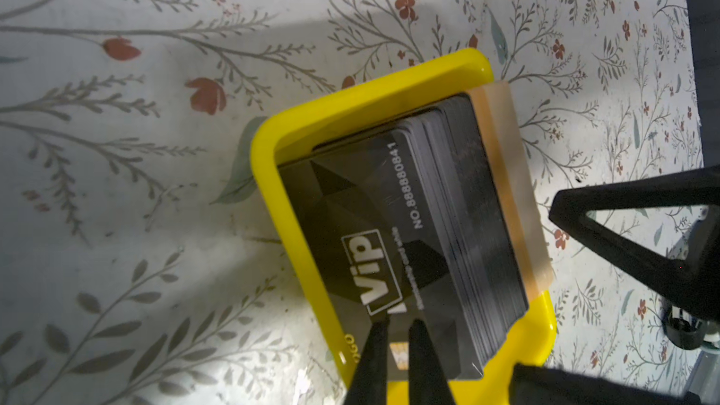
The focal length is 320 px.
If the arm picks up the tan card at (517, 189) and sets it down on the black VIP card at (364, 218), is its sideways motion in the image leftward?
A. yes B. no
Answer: A. yes
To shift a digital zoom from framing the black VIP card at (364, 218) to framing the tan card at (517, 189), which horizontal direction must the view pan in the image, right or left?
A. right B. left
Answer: A. right
